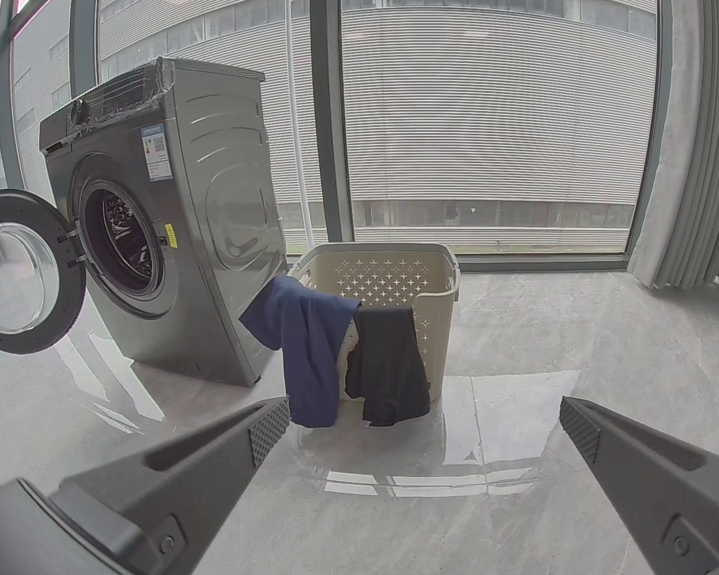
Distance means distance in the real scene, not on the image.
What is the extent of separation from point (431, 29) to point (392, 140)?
483 millimetres

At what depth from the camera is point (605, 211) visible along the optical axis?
1.075 m

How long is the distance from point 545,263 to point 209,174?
4.415 ft

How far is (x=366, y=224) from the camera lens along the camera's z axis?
1342 mm

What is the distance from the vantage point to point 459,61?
899 mm

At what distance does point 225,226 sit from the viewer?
692 mm

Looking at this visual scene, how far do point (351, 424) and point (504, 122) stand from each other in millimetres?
1213

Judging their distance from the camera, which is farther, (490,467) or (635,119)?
(635,119)

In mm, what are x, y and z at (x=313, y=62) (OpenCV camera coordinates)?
(-196, -791, 882)

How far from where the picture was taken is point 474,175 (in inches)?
44.46

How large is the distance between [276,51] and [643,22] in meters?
1.625

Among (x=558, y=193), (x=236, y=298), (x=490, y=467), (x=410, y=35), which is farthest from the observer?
(x=558, y=193)

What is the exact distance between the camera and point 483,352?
85.7cm

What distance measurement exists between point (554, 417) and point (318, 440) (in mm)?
587

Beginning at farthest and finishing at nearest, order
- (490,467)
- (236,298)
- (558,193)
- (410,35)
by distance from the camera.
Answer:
(558,193)
(410,35)
(236,298)
(490,467)

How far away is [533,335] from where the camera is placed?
2.874 feet

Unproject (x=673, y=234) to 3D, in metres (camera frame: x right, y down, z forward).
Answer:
(1.281, -0.182, 0.772)

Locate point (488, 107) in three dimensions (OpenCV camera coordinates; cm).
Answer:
(50.0, -72.3, 97.1)

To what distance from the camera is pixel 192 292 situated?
0.674 metres

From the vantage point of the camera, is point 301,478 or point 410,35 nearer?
point 301,478

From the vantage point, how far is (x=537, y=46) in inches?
30.95

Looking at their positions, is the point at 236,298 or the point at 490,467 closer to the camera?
the point at 490,467

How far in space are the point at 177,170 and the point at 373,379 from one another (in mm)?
582
